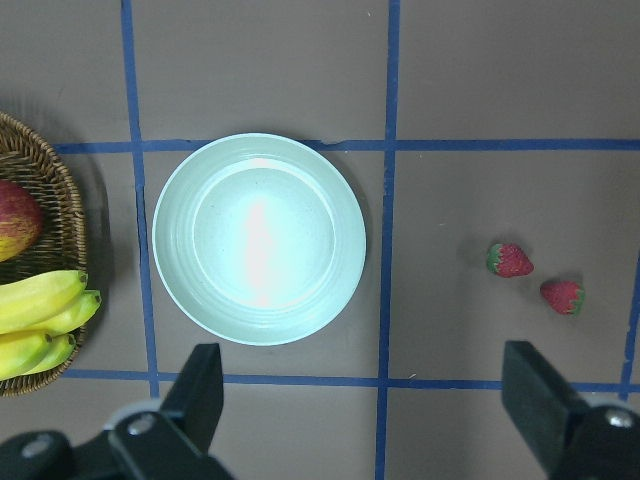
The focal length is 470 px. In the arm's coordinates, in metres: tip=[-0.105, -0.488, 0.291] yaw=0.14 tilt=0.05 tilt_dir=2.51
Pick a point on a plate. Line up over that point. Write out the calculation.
Plate: at (259, 237)
Going straight down, the gripper lands at: (358, 230)
Error right in the image ~ -0.093 m
Error up in the image ~ -0.008 m
Image right, in the arm's axes = (cos(yaw), sin(yaw)) = (cos(0.14), sin(0.14)) = (0.990, 0.140)
Image up, in the arm's axes = (-sin(yaw), cos(yaw)) = (-0.140, 0.990)
Move = error right * image right + error up * image up = -0.093 * (0.990, 0.140) + (-0.008) * (-0.140, 0.990) = (-0.091, -0.021) m
Goal = tip + move = (-0.105, -0.488) + (-0.091, -0.021) = (-0.196, -0.509) m
Distance to move = sqrt((-0.091)**2 + (-0.021)**2) = 0.093 m
Lined up before the move (within 0.02 m)? 0.093 >= 0.02, so no
